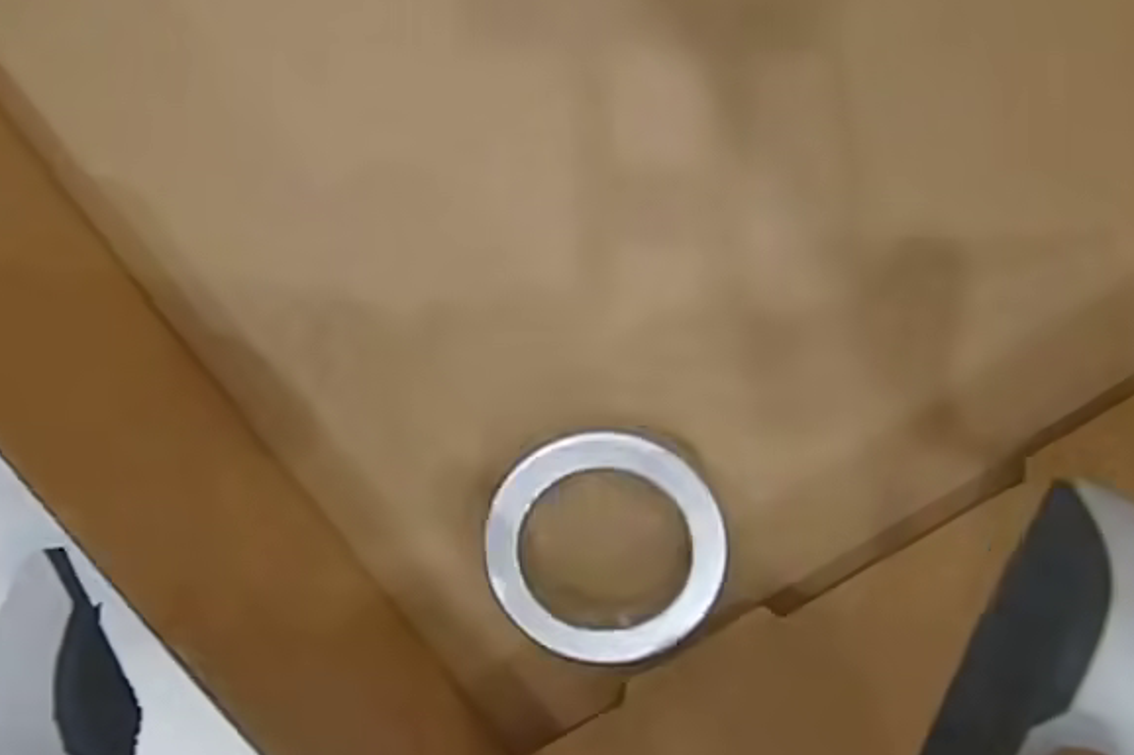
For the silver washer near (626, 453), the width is 5 centimetres.
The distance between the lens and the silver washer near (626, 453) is 19 centimetres.
